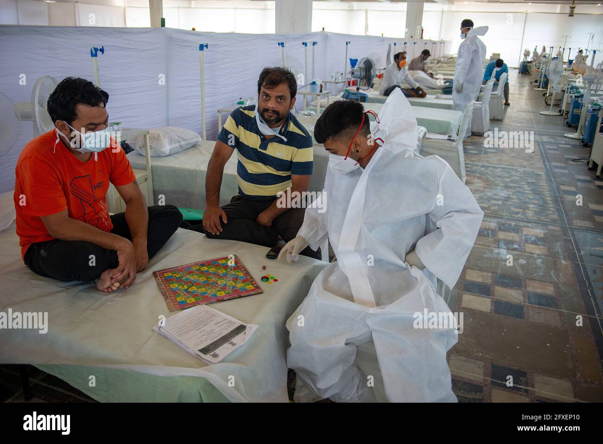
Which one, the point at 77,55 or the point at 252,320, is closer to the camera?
the point at 252,320

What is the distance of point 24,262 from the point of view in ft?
5.84

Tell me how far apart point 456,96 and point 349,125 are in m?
5.33

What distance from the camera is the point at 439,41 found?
51.3 feet

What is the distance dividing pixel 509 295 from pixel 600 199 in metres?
2.43

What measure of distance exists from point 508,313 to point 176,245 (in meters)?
1.75

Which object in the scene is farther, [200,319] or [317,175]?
[317,175]

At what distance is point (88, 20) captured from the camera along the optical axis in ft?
48.3

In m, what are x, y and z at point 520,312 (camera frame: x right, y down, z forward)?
(1.17, 0.48, 2.42)

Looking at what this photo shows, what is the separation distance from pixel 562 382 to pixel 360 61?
202 inches

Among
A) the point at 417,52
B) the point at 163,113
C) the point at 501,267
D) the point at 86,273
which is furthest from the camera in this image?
the point at 417,52

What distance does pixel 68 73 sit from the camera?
10.2 ft

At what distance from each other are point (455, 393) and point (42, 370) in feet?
5.38

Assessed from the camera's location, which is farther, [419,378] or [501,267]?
[501,267]

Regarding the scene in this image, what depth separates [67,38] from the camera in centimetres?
306

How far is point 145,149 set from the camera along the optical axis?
2.93 m

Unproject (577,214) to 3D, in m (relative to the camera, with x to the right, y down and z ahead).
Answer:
(2.38, -0.06, 3.89)

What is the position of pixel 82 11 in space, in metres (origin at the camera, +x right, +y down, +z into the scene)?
(-6.97, -6.68, 14.34)

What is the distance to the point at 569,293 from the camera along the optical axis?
2621mm

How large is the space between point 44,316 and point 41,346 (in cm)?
10

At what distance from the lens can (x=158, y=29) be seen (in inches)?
161

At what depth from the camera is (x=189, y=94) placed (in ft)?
15.1

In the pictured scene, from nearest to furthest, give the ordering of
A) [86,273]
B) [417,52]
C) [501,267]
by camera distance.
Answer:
[86,273] < [501,267] < [417,52]
